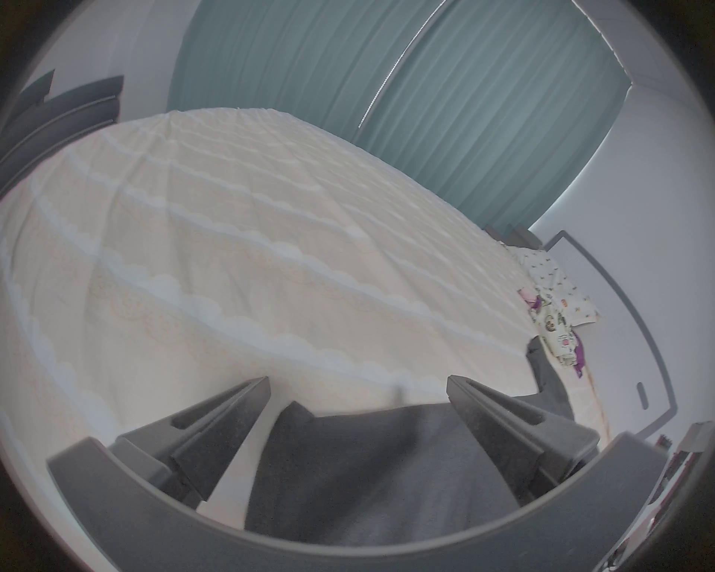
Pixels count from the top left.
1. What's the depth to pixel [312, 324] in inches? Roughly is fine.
5 in
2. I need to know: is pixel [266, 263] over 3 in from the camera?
yep
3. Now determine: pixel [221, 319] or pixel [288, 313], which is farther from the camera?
pixel [288, 313]
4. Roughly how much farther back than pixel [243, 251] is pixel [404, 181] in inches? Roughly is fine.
23 in
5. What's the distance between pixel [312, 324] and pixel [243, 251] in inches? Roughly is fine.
3 in
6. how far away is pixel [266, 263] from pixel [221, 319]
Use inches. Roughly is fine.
2 in
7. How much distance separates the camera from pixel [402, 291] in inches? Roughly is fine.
8 in
